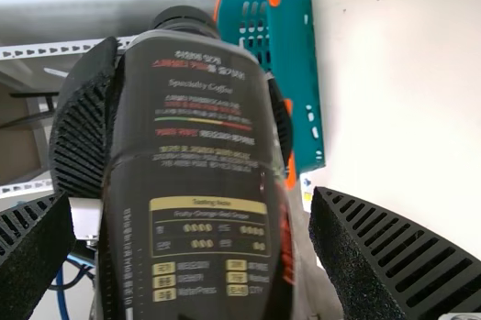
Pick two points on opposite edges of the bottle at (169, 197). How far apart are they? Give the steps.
Physical size ≈ 4.9 cm
Endpoints: (102, 199), (284, 195)
Apparent size = sqrt((284 - 102)^2 + (199 - 195)^2) = 182 px
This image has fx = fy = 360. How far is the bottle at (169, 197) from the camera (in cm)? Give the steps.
Distance from the camera = focal length * physical size / apparent size = 360 * 4.9 / 182 = 9.7 cm
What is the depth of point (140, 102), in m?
0.098
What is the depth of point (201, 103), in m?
0.099
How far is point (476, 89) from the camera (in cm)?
29.8
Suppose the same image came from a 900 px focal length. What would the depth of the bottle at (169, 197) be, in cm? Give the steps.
Distance from the camera = focal length * physical size / apparent size = 900 * 4.9 / 182 = 24.2 cm
